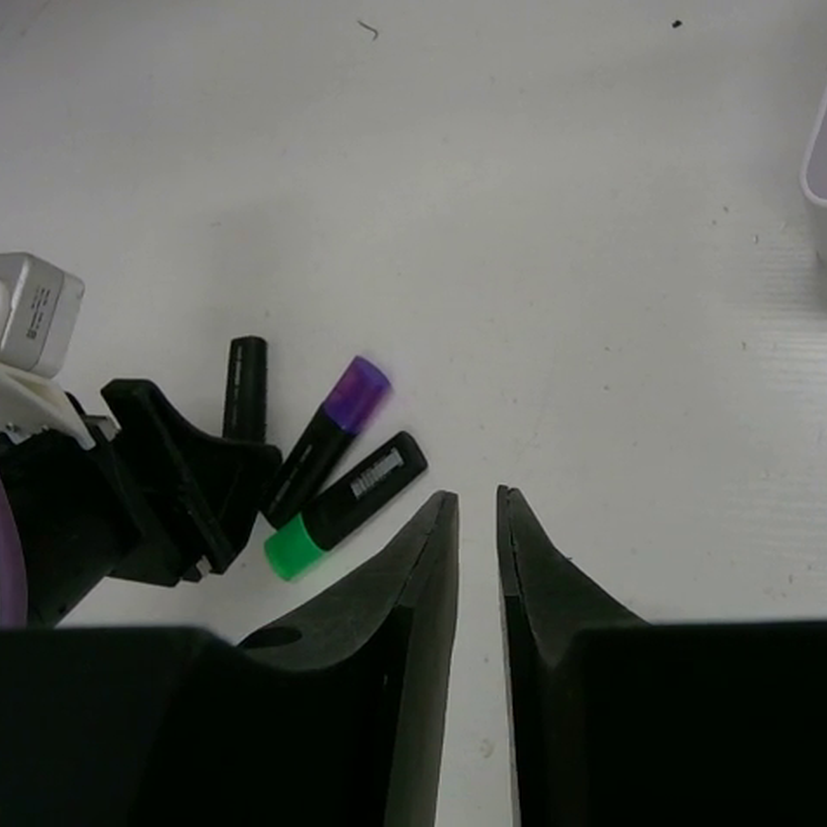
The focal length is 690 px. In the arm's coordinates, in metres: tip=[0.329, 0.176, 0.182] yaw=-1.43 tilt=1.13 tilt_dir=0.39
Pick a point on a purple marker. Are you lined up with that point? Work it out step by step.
Purple marker: at (343, 417)
Spot straight below the gripper: (669, 522)
Error right in the image ≈ -0.160 m
Error up in the image ≈ 0.057 m
Image right, in the arm's axes = (cos(yaw), sin(yaw)) = (cos(-1.43), sin(-1.43)) = (0.140, -0.990)
Image up, in the arm's axes = (-sin(yaw), cos(yaw)) = (0.990, 0.140)
Move = error right × image right + error up × image up = -0.160 × (0.140, -0.990) + 0.057 × (0.990, 0.140) = (0.034, 0.166) m
New position = tip + move = (0.329, 0.176) + (0.034, 0.166) = (0.363, 0.342) m
Distance to move = √(0.034² + 0.166²) = 0.169 m
Lined up (within 0.02 m)? 0.169 ≥ 0.02, so no
